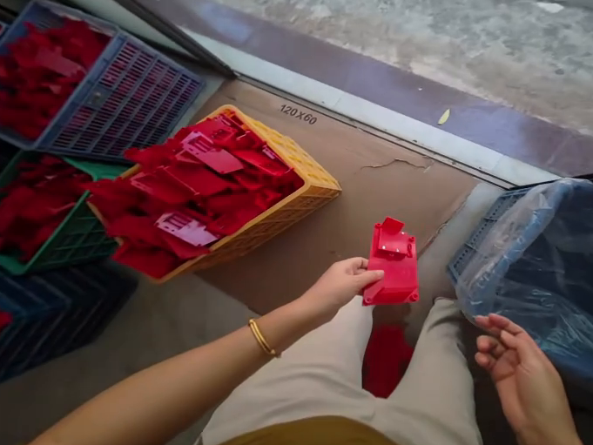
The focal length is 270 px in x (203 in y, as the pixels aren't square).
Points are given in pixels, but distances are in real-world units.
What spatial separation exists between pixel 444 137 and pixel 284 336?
1.115m

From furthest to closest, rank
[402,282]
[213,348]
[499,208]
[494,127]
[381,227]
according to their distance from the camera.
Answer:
[494,127] > [499,208] > [381,227] > [402,282] > [213,348]

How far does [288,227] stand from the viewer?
131.3cm

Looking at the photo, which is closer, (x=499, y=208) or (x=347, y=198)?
(x=499, y=208)

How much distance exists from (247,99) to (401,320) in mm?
1541

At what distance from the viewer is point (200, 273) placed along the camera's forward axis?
1677mm

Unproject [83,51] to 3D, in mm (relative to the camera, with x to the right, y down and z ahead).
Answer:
(-791, -868, 1158)

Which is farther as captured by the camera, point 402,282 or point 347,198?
point 347,198

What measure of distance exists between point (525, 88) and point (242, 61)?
1408 mm

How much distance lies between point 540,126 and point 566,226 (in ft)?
1.901

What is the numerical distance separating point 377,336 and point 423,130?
1206 mm

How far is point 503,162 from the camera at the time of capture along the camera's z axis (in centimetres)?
95.7

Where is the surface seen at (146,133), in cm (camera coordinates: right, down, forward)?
(-70.8, -59.0, 149.5)

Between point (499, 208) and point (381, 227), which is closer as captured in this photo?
point (381, 227)

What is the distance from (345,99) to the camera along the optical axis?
1.154 meters

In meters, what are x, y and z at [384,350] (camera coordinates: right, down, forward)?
(0.363, 0.681, 1.170)

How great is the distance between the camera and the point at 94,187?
1145 mm

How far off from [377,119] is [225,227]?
84.7 centimetres

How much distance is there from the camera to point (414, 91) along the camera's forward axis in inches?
40.27

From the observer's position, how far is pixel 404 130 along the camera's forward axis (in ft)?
3.506

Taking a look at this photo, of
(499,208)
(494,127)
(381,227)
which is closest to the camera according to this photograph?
(381,227)

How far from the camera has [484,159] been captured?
0.958 metres

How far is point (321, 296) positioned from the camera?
0.345 metres
